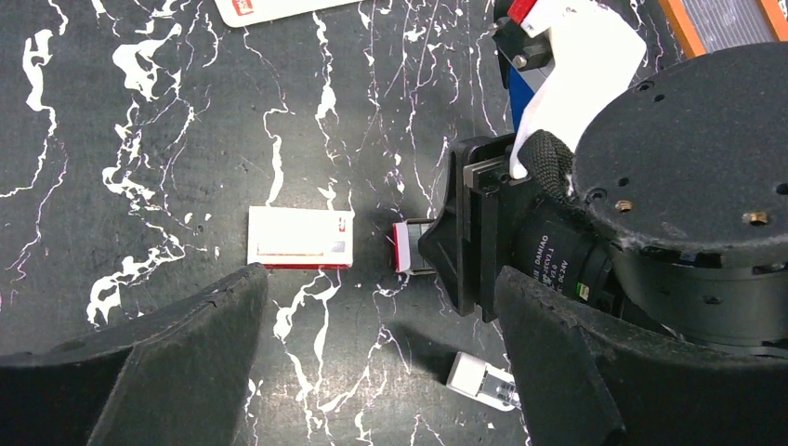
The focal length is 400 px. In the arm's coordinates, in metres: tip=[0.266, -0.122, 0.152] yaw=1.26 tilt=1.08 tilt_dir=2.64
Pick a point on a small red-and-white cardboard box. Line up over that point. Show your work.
Small red-and-white cardboard box: pixel (299, 237)
Spot straight below the gripper: (313, 284)
Offset right in the picture ≈ -0.013 m
Offset up in the picture ≈ 0.031 m
Picture right, in the arm's axes = (cos(yaw), sin(yaw)) = (cos(1.26), sin(1.26)) = (0.306, 0.952)
Picture up, in the arm's axes = (-sin(yaw), cos(yaw)) = (-0.952, 0.306)
Move = offset right * picture right + offset up * picture up = -0.013 * (0.306, 0.952) + 0.031 * (-0.952, 0.306) = (-0.033, -0.003) m
New position = tip + move = (0.266, -0.122) + (-0.033, -0.003) = (0.233, -0.125) m
Length of the move = sqrt((-0.033)^2 + (-0.003)^2) = 0.033 m
Already lined up (within 0.02 m)? 0.033 >= 0.02, so no
